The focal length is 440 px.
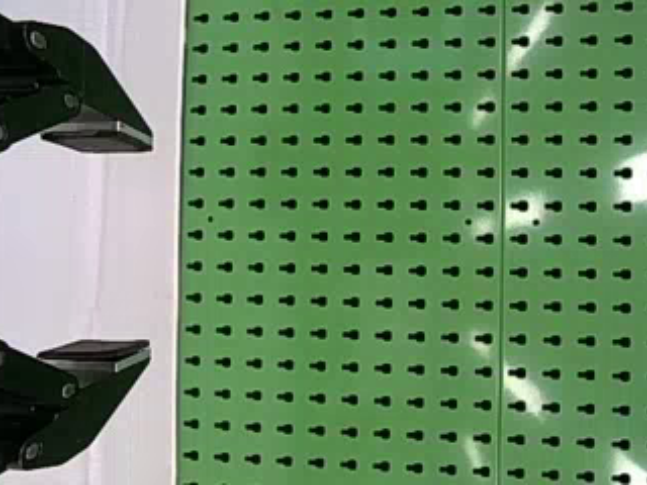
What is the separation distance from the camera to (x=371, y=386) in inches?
25.98

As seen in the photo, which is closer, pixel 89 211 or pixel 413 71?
pixel 89 211

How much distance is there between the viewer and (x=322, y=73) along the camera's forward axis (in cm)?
68.5

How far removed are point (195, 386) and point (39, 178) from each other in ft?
1.214

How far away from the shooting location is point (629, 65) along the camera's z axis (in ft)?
2.073

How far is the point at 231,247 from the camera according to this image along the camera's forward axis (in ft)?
2.266

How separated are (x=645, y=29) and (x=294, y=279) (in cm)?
64.8

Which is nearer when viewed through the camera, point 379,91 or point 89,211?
point 89,211

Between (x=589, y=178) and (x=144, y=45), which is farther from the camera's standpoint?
(x=144, y=45)

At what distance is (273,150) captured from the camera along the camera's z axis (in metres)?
0.689

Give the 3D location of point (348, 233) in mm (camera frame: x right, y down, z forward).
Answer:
(39, -14, 672)

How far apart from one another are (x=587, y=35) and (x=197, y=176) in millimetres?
636

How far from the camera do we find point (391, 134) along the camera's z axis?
0.669m

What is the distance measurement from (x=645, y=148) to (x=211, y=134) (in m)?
0.660

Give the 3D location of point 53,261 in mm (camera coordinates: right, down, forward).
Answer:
(-350, 25, 574)

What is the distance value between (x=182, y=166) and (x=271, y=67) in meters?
0.211

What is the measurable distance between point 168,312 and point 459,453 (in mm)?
489

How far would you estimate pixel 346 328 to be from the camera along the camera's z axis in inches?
26.27

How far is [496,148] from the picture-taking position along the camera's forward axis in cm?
65.1

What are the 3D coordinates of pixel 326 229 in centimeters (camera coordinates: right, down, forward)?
(0.5, -2.0, 67.6)

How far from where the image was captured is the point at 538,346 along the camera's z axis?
2.079ft
